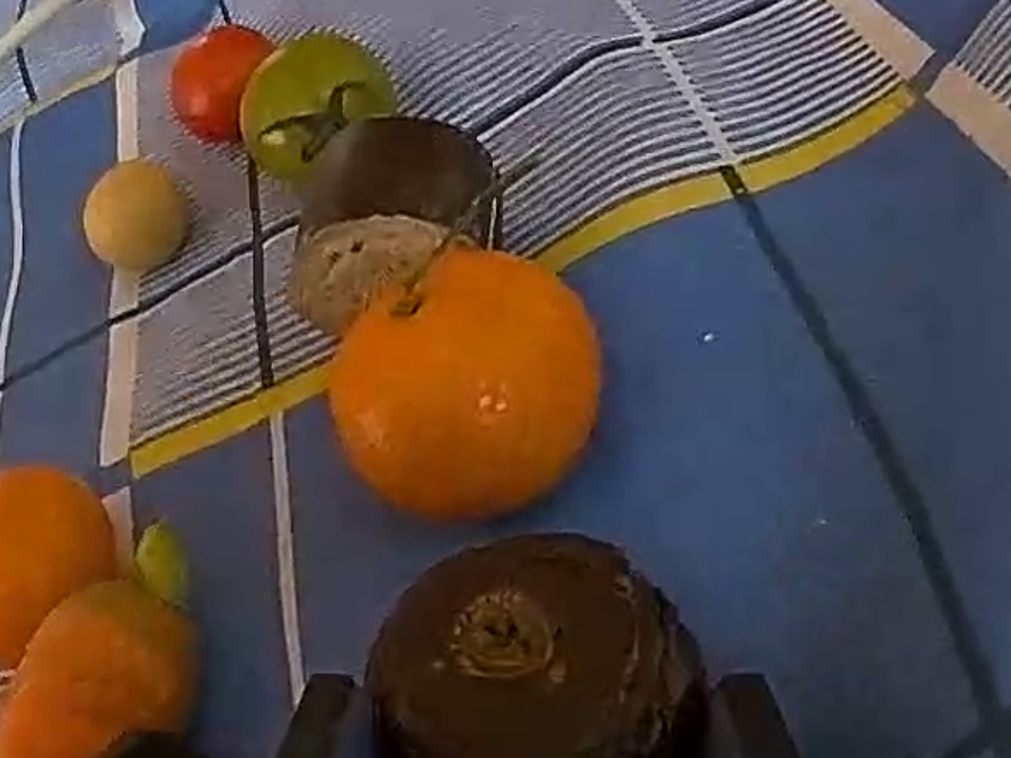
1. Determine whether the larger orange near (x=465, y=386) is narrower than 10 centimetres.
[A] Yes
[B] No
A
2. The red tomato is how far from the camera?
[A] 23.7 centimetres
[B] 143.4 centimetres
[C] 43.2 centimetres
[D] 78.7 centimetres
A
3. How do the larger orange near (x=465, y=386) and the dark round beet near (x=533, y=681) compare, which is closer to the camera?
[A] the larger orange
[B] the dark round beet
B
